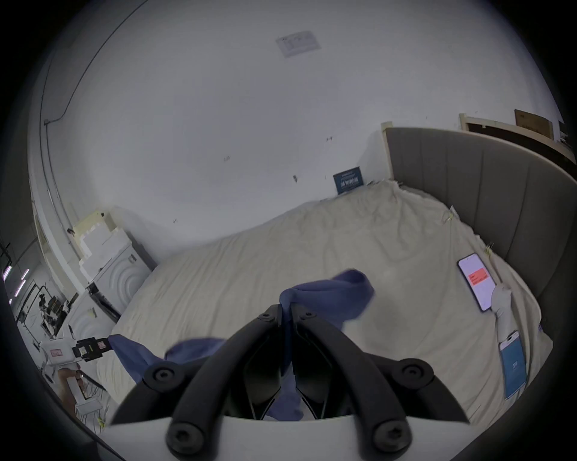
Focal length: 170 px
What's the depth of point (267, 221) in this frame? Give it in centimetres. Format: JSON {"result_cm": 113.8}
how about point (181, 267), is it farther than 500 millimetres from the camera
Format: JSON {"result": true}
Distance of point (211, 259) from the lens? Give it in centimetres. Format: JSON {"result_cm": 92.3}
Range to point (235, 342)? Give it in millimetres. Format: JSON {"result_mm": 63}
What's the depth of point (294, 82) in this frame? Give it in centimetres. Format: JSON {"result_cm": 70.8}
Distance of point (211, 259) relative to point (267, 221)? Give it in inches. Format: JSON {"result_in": 17.3}
